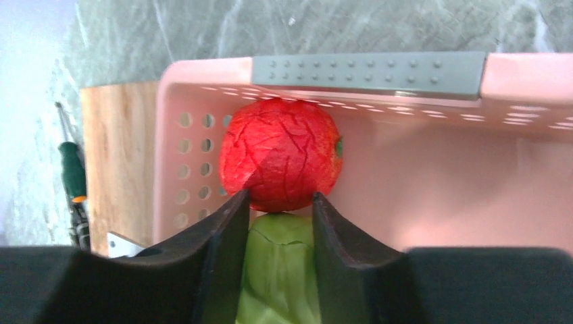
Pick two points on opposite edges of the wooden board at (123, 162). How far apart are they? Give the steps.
Real size ~ 16.8 cm
Opposite edges: (118, 84), (128, 238)
Apparent size = sqrt((128 - 118)**2 + (238 - 84)**2) = 154 px
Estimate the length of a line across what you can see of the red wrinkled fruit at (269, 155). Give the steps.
Real size ~ 6.1 cm
Opposite edges: (220, 155), (341, 155)
Apparent size = 341 - 220 = 121 px
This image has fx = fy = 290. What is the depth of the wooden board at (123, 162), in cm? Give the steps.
Depth = focal length * real size / apparent size = 290 * 16.8 / 154 = 31.6 cm
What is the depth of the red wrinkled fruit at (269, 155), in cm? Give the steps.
Depth = focal length * real size / apparent size = 290 * 6.1 / 121 = 14.6 cm
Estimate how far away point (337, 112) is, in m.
0.177
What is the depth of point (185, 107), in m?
0.155
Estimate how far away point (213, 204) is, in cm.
17.7
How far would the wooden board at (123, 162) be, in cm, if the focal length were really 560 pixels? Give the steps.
Depth = focal length * real size / apparent size = 560 * 16.8 / 154 = 61.1 cm
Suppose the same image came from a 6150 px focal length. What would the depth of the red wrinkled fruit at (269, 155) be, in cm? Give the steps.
Depth = focal length * real size / apparent size = 6150 * 6.1 / 121 = 310.0 cm
